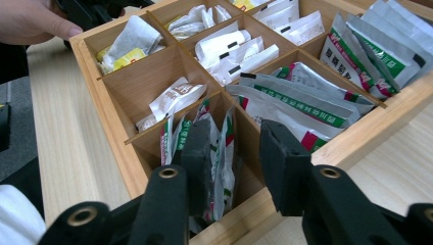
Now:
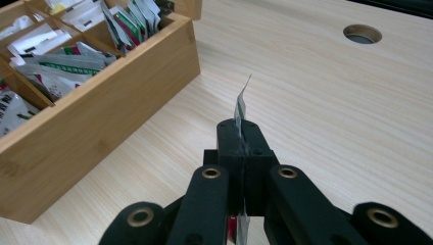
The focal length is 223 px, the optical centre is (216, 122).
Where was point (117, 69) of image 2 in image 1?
[380, 130]
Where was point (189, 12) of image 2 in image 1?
out of view
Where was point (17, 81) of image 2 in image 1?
[220, 101]
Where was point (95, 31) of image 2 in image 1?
[310, 46]
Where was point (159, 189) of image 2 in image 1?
out of view
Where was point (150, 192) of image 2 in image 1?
out of view
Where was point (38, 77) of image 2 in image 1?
[243, 100]
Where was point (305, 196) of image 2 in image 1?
on the gripper
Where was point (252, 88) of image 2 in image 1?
out of view
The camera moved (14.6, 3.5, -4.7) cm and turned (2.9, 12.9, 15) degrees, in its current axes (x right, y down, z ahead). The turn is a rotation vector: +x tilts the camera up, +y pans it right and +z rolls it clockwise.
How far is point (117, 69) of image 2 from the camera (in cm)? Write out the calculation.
In image 1: (380, 130)
Lens distortion: small
Corrected for the turn = (380, 130) rotated by (-2.9, -12.9, -15) degrees = (311, 108)
Parallax in x = 311 - 117 = 194 px
Pixels from centre = 311 - 216 = 95 px
Depth = (focal length * move right - pixels from centre * move ahead) / parallax = (223 * 14.6 - 95 * (-4.7)) / 194 = (3255.8 - (-446.5)) / 194 = 3702.3 / 194 = 19.1 cm
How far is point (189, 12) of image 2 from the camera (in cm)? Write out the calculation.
In image 1: out of view, so can't triangulate
Estimated depth ≈ 23.3 cm
